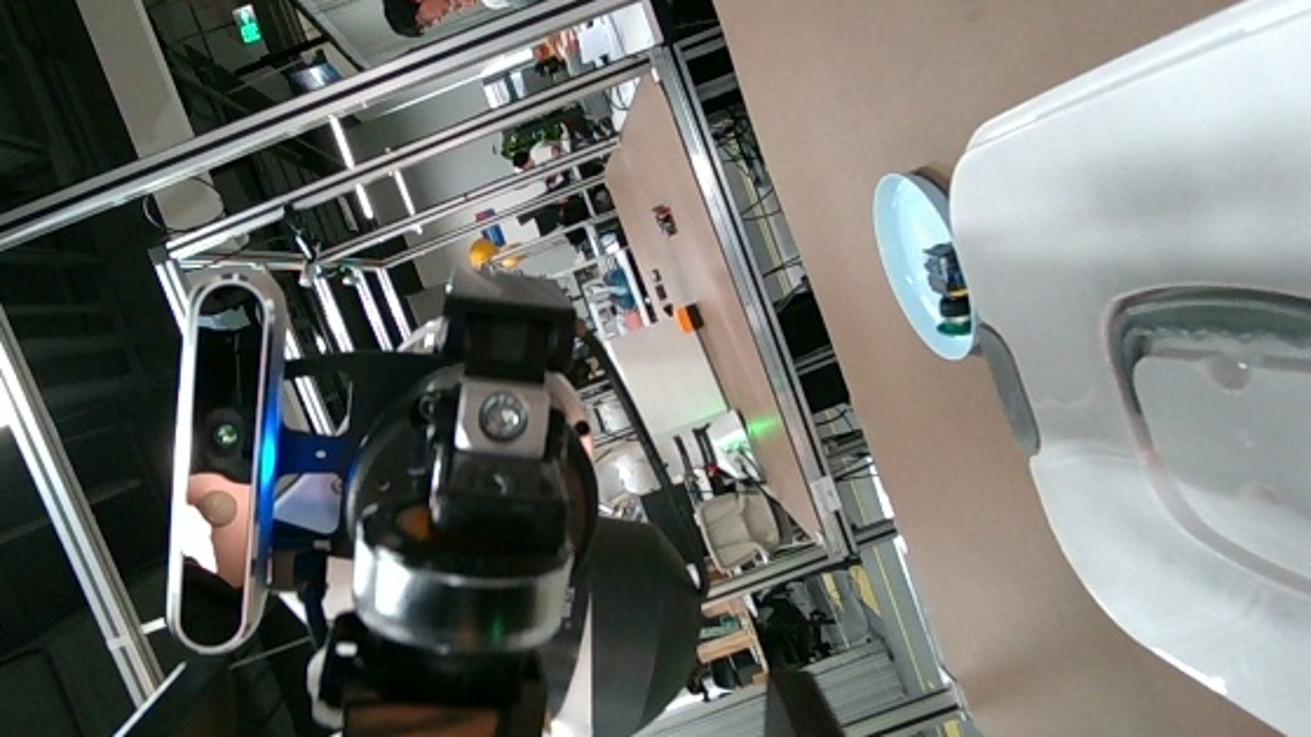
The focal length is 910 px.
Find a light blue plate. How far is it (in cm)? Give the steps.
Pixel: (913, 224)
Edges: (901, 174), (943, 355)
Apparent size = sqrt((943 - 901)^2 + (355 - 174)^2) = 186 px
Physical size: about 18.1 cm
Distance from the camera = focal length * physical size / apparent size = 910 * 18.1 / 186 = 88.6 cm
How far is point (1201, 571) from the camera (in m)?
0.32
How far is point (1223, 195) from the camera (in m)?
0.24
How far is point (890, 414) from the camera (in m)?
1.20
